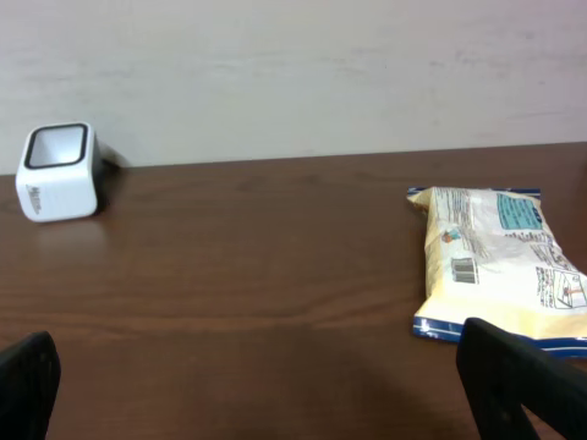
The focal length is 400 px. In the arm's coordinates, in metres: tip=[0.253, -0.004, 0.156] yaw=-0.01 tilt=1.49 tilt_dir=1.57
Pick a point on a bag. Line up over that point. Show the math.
Bag: at (506, 256)
Spot straight below the gripper: below the picture
Gap right in the picture ≈ 0.202 m
Gap up in the picture ≈ 0.201 m
Picture right, in the arm's axes = (cos(yaw), sin(yaw)) = (cos(-0.01), sin(-0.01)) = (1.000, -0.010)
Picture up, in the arm's axes = (-sin(yaw), cos(yaw)) = (0.010, 1.000)
Move = gap right * picture right + gap up * picture up = 0.202 * (1.000, -0.010) + 0.201 * (0.010, 1.000) = (0.204, 0.199) m
New position = tip + move = (0.253, -0.004) + (0.204, 0.199) = (0.457, 0.195) m
Distance to move = sqrt(0.204^2 + 0.199^2) = 0.285 m
Lined up before moving (within 0.02 m)? 0.285 >= 0.02, so no
